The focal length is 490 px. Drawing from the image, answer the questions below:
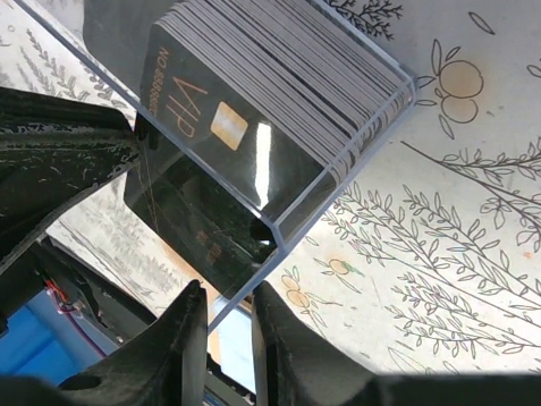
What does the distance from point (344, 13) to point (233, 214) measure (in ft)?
0.199

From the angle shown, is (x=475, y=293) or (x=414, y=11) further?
(x=475, y=293)

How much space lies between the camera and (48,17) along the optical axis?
21.4cm

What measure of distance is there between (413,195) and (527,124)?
4.0cm

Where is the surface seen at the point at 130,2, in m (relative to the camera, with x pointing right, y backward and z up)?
(-0.050, -0.174, 0.071)

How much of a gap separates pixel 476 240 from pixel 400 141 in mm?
37

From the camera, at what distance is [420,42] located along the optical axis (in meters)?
0.121

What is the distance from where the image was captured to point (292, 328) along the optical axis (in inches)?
4.00

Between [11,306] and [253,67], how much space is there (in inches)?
18.28

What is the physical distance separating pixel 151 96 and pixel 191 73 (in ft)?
0.057

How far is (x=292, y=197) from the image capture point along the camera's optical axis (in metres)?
0.113

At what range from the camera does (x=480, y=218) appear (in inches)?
5.56

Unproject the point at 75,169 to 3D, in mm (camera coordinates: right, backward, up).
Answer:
(-51, -126, 9)

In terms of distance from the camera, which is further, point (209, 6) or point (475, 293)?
point (475, 293)

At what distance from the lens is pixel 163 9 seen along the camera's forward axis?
0.167 meters

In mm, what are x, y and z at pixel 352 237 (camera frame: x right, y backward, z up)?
(29, -180, -13)

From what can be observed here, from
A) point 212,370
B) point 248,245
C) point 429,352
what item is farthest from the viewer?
point 212,370

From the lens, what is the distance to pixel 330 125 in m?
0.110

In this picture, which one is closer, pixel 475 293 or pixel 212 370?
pixel 475 293

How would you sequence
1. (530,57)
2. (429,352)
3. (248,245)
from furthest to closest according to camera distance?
(429,352) > (248,245) > (530,57)

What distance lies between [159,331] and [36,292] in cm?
46.3

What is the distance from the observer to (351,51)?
4.81 inches

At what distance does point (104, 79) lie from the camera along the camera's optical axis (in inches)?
8.48
